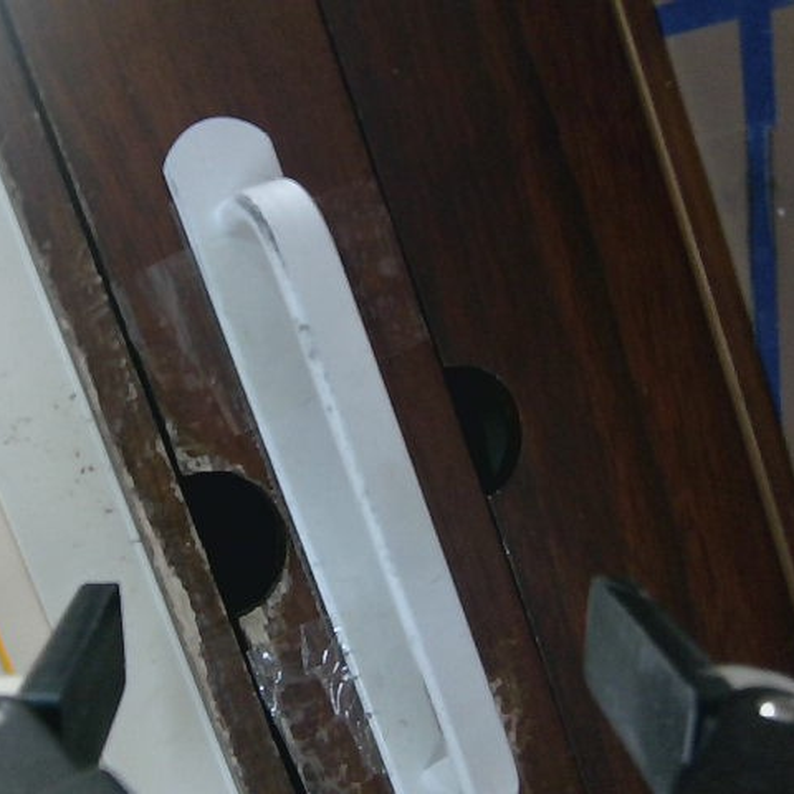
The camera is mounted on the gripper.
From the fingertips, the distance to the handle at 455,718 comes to 2 inches.
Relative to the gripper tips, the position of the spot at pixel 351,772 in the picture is lower.
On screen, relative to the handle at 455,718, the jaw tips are higher.
